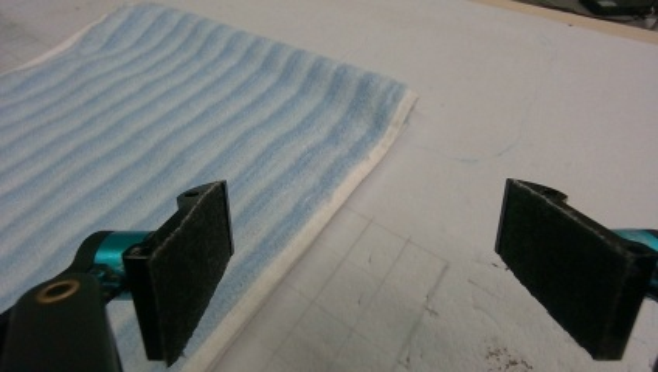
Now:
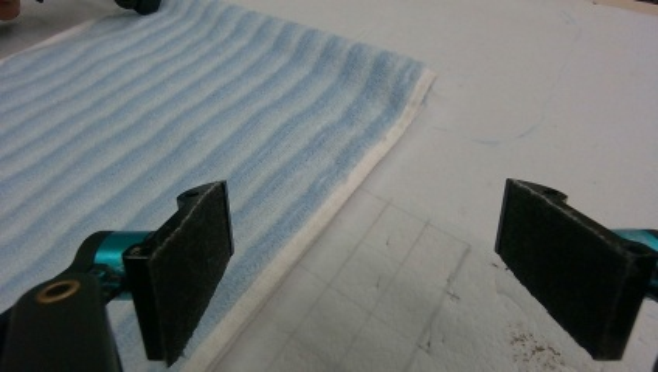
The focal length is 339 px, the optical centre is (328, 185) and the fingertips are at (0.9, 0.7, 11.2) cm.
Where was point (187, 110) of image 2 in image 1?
[176, 130]
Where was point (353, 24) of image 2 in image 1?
[338, 44]
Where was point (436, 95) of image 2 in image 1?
[418, 114]
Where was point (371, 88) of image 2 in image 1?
[356, 108]
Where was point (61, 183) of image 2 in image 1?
[50, 203]
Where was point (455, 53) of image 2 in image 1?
[436, 74]
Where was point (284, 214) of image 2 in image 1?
[270, 233]
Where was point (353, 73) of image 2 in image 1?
[338, 94]
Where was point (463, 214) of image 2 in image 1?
[442, 231]
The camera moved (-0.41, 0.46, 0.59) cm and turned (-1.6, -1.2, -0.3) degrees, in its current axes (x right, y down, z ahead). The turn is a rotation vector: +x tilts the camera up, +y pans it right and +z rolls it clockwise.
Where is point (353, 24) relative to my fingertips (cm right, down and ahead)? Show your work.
Same point in image 1: (338, 44)
Lens distortion: small
Corrected for the turn = (338, 44) rotated by (1.6, 1.2, 0.3) degrees = (346, 33)
Parallax in y = 33 - 24 = 9 px, too small to triangulate
Depth ≈ 26.2 cm
Right of the camera ≈ 1.9 cm
Down from the camera ≈ -12.6 cm
From the fingertips = (right, down, depth) - fingertips = (1.9, -12.6, 26.2) - (0.9, 0.7, 11.2) = (1.0, -13.3, 15.0) cm
Between the fingers? no
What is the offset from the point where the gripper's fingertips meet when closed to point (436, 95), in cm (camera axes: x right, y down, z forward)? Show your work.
Same point in image 1: (418, 114)
Lens distortion: small
Corrected for the turn = (418, 114) rotated by (1.6, 1.2, 0.3) degrees = (427, 104)
Parallax in x = 427 - 436 = -9 px, too small to triangulate
Depth ≈ 20.6 cm
Right of the camera = (x - centre x) · depth / focal length = (436 - 328) · 20.6 / 339 = 6.6 cm
Down from the camera = (y - centre y) · depth / focal length = (95 - 185) · 20.6 / 339 = -5.5 cm
From the fingertips = (right, down, depth) - fingertips = (6.6, -5.5, 20.6) - (0.9, 0.7, 11.2) = (5.7, -6.2, 9.4) cm
Between the fingers? no
